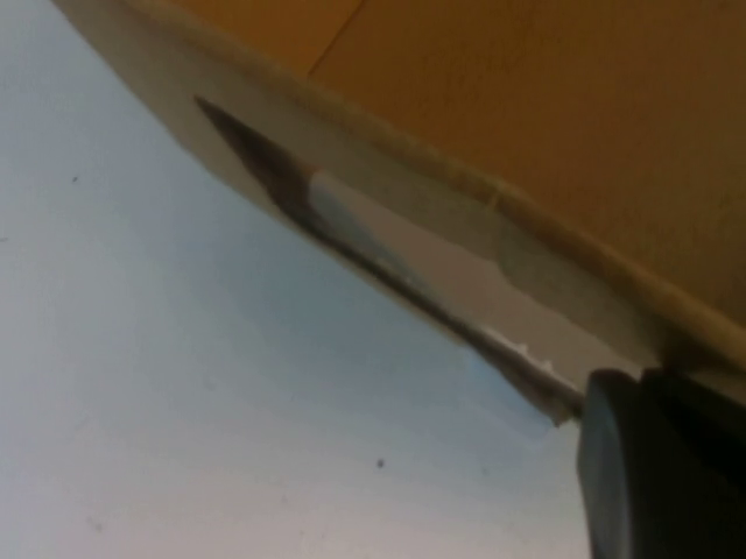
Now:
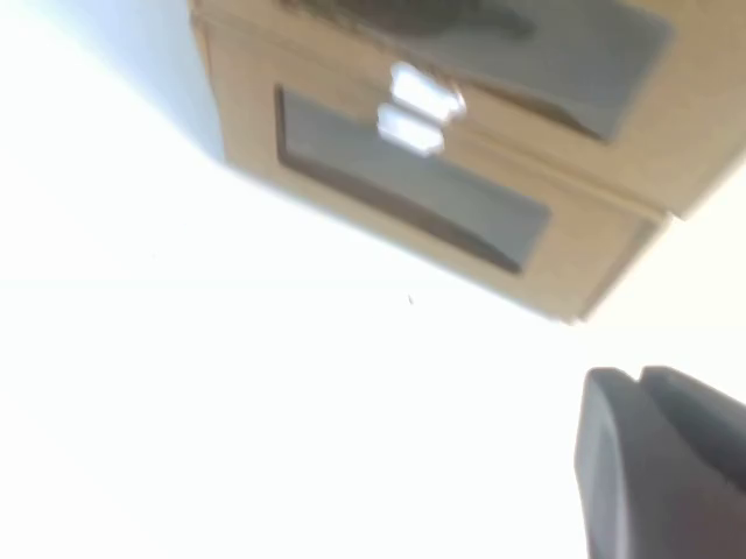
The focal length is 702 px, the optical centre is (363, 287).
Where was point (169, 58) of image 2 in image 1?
out of view
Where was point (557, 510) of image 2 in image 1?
out of view
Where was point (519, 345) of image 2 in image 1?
out of view
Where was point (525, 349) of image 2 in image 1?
out of view
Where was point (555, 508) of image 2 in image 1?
out of view
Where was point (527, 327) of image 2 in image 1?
out of view
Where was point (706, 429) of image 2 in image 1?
on the gripper
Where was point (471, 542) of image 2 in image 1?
out of view
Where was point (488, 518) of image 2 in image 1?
out of view
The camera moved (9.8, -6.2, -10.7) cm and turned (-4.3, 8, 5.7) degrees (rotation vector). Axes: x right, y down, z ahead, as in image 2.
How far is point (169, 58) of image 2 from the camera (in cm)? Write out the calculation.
Match in image 1: out of view, so can't triangulate
Depth by eye ≈ 55.7 cm
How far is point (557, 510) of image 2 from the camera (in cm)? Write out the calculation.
Match in image 1: out of view, so can't triangulate
Depth by eye ≈ 40.7 cm
